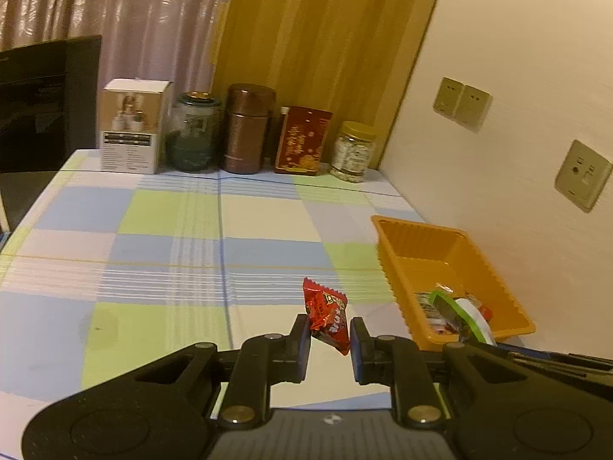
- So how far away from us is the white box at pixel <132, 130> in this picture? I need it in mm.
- It's roughly 513 mm from the lens.
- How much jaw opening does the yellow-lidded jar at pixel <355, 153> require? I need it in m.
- I'd say 0.093 m.
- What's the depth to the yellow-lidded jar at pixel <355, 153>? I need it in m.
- Around 0.756 m.
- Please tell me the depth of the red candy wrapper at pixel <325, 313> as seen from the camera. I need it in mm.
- I'd estimate 156 mm.
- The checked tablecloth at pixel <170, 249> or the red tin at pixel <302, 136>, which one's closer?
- The checked tablecloth is in front.
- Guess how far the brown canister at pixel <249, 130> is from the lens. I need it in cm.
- 63.9 cm or so.
